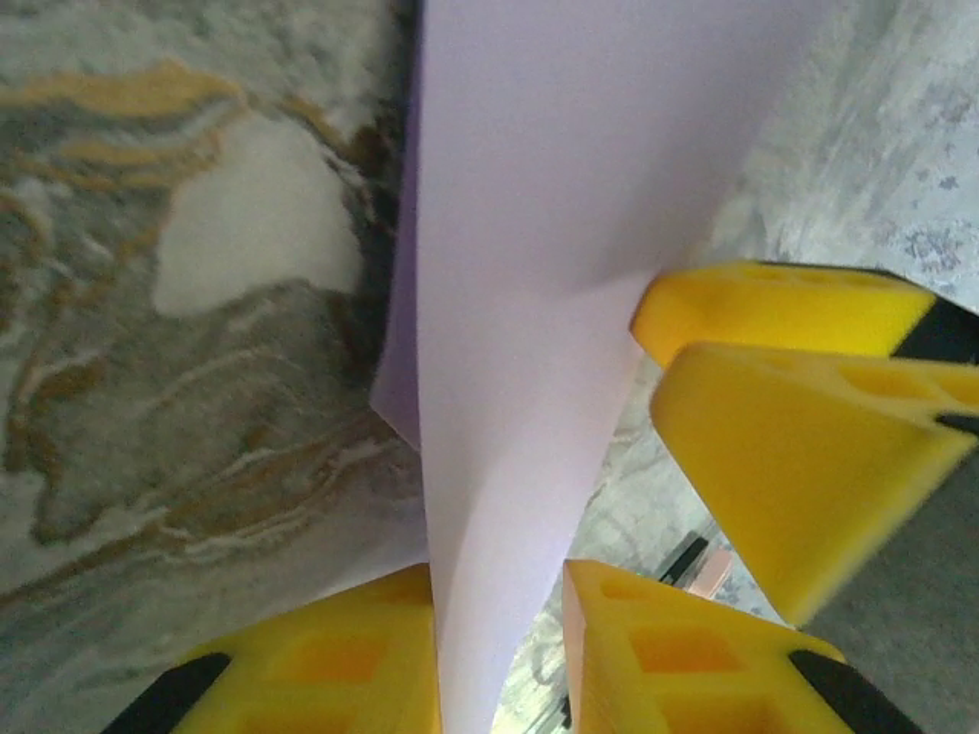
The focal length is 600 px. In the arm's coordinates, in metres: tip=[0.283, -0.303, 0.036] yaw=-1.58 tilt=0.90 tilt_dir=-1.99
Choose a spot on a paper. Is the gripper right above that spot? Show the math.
Paper: pixel (536, 230)
Going straight down, the gripper lands at: (421, 524)
Gap right in the picture ≈ 0.029 m
Gap up in the picture ≈ 0.043 m
Picture right, in the arm's axes = (cos(yaw), sin(yaw)) = (cos(-1.58), sin(-1.58)) = (-0.009, -1.000)
Picture up, in the arm's axes = (-sin(yaw), cos(yaw)) = (1.000, -0.009)
Move = gap right * picture right + gap up * picture up = 0.029 * (-0.009, -1.000) + 0.043 * (1.000, -0.009) = (0.043, -0.029) m
Target = tip + move = (0.283, -0.303) + (0.043, -0.029) = (0.326, -0.332) m
Length of the move = sqrt(0.043^2 + (-0.029)^2) = 0.052 m
Lined up (within 0.02 m)? 0.052 >= 0.02, so no
